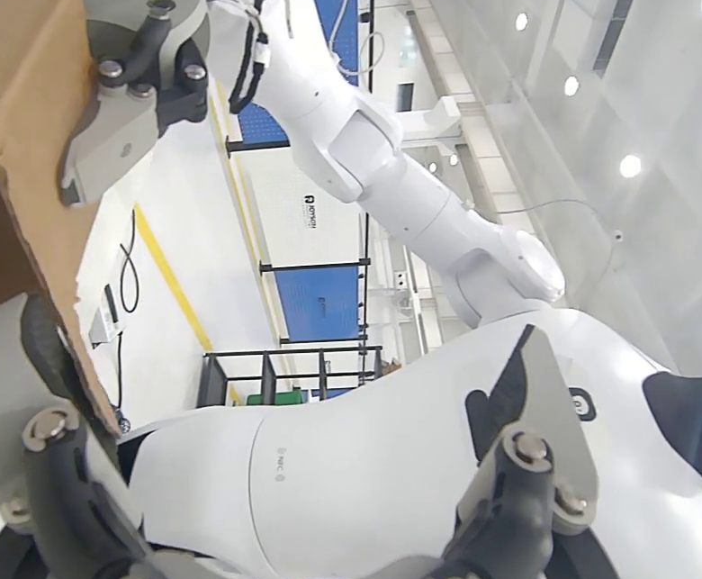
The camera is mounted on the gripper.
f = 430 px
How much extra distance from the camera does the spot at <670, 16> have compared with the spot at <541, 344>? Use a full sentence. From the viewpoint, the spot at <670, 16> is farther than the spot at <541, 344> by approximately 3.47 m.
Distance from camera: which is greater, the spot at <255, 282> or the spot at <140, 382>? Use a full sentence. Comparing how far the spot at <255, 282> and the spot at <140, 382> are from the camera, the farther is the spot at <255, 282>.
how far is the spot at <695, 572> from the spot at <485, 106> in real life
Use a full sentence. The direct distance between the spot at <485, 106> and the spot at <695, 572> works out to 6.09 m.
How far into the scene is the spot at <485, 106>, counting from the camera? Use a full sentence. The range from the camera to the spot at <485, 106> is 5.70 m.
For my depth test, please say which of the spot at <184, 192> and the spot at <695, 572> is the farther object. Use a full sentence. In terms of distance to the camera, between the spot at <184, 192> and the spot at <695, 572> the larger belongs to the spot at <184, 192>.
